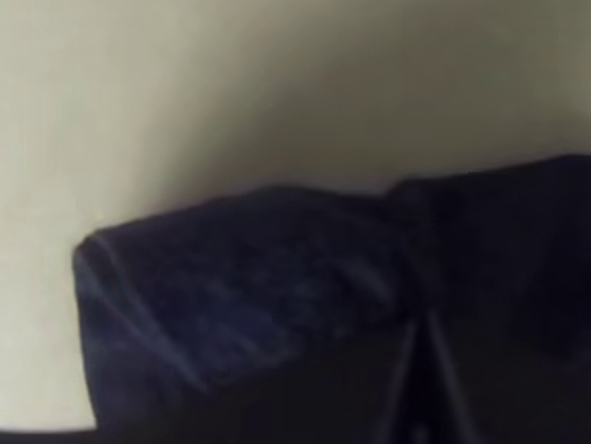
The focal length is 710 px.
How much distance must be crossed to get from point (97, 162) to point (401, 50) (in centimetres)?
8.6

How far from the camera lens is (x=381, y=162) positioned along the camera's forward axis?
0.619 ft

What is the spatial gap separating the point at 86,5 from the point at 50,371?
0.09m

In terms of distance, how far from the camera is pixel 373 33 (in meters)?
0.18

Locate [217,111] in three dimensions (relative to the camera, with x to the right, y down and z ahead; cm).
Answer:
(-2.0, -2.7, 17.5)

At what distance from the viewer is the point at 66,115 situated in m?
0.17

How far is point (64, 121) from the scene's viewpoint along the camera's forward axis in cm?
16.5

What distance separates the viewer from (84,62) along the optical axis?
0.540 feet

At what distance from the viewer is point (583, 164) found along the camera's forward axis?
0.20 metres

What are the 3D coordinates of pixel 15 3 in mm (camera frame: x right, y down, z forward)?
(-70, -51, 158)

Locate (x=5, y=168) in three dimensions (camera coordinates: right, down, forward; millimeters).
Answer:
(-71, -11, 162)

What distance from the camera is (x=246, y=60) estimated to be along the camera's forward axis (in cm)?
17.6

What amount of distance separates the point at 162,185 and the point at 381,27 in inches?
2.82

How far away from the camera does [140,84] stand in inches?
6.65

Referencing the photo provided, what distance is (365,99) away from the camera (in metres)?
0.19

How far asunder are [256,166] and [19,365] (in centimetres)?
8.0

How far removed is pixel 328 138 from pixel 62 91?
69 mm

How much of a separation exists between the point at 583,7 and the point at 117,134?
5.75 inches
